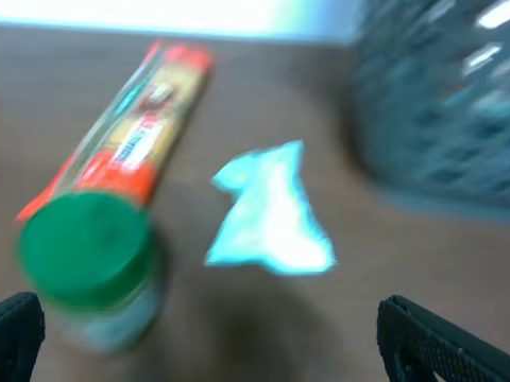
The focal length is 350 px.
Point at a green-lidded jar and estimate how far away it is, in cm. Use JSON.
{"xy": [87, 248], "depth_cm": 17.2}
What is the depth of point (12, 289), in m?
0.24
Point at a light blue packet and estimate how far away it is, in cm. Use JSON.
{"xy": [272, 235], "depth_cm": 24.1}
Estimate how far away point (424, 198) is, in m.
0.30
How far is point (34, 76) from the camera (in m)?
0.46
